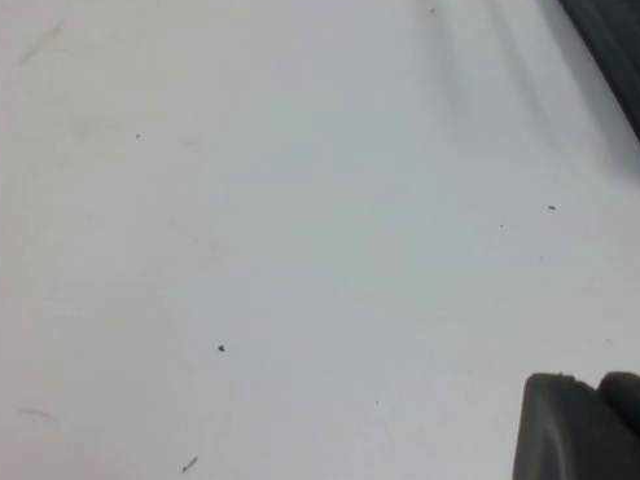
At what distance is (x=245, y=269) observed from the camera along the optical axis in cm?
27.9

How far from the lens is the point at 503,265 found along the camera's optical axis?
0.934ft

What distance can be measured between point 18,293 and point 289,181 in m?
0.11

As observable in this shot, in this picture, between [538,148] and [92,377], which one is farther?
[538,148]

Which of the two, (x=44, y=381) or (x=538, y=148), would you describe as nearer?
(x=44, y=381)

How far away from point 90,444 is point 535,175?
0.670ft

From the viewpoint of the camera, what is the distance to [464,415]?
23.5 cm

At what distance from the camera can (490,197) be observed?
1.031 ft

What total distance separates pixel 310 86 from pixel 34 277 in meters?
0.16

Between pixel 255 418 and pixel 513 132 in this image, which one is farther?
pixel 513 132

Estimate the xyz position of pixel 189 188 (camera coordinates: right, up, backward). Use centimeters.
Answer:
(-5.2, 2.1, -31.2)

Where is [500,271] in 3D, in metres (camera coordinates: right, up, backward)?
(0.064, -0.011, -0.283)

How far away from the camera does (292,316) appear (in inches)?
10.37

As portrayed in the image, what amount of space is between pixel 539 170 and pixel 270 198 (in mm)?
111

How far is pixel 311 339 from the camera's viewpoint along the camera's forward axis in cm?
25.6

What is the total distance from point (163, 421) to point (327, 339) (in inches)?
2.35

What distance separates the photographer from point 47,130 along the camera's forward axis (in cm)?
33.4

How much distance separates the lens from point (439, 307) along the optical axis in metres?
0.27

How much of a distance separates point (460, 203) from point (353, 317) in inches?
2.98

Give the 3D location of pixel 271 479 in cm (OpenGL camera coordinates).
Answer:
(-1.4, -6.7, -21.7)

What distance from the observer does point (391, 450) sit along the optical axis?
22.5 cm
